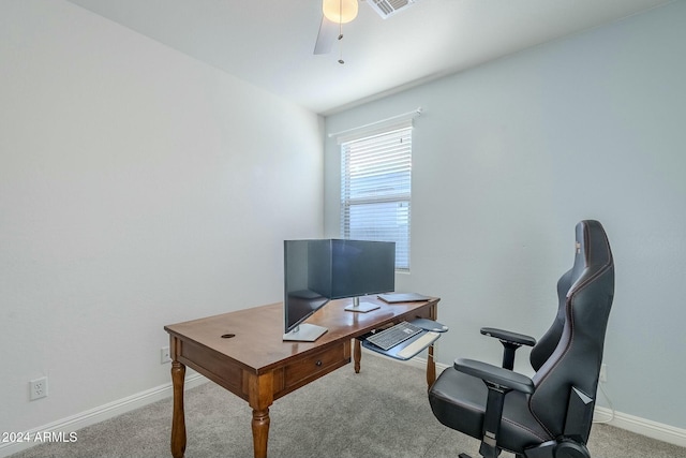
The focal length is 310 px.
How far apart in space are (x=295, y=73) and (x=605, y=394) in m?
3.23

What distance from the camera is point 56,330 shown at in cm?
180

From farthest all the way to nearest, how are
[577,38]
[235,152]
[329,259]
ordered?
[235,152], [577,38], [329,259]

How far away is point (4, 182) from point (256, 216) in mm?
1580

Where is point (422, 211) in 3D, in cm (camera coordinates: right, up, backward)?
(72, 15, -278)

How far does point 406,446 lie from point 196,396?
60.5 inches

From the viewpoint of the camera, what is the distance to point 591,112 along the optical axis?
6.72 feet

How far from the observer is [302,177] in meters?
3.34

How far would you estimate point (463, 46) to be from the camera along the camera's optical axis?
7.34ft

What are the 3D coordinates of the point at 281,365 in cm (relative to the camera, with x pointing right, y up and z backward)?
(-24, -52, -119)

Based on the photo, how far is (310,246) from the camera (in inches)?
59.3

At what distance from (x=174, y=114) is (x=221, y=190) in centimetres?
65

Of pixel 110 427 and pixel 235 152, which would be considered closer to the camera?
pixel 110 427

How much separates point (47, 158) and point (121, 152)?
1.22ft

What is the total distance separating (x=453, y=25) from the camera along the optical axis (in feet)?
6.56

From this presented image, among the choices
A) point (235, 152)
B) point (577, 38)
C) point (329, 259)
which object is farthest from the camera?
point (235, 152)

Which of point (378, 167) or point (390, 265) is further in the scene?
point (378, 167)

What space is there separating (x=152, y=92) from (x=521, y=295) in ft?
10.0

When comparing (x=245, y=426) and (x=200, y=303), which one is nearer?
(x=245, y=426)

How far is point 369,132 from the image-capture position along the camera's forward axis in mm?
3152

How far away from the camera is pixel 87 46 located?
6.29 feet

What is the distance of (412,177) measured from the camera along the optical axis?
2.86 meters

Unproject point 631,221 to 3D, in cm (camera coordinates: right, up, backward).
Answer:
(179, 5, -191)
